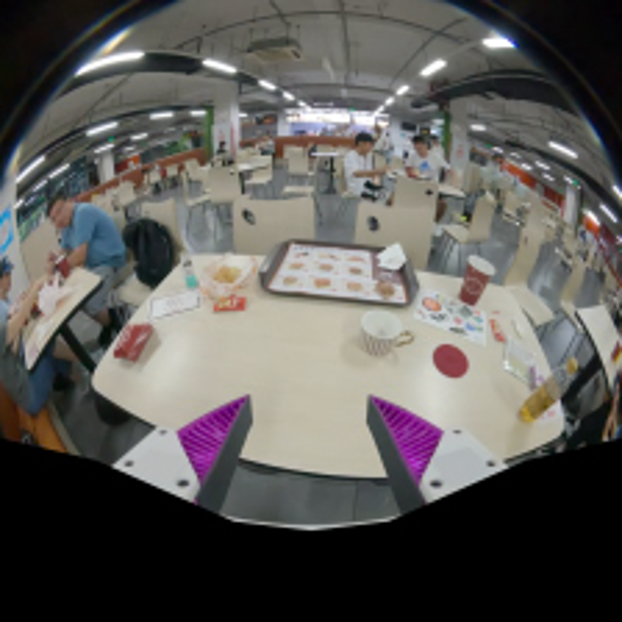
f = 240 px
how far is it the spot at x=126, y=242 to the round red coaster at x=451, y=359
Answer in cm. 152.6
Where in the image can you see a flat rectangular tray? x=337, y=270
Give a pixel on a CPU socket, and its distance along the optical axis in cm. not visible
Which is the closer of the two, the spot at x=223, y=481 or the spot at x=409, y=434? spot at x=223, y=481
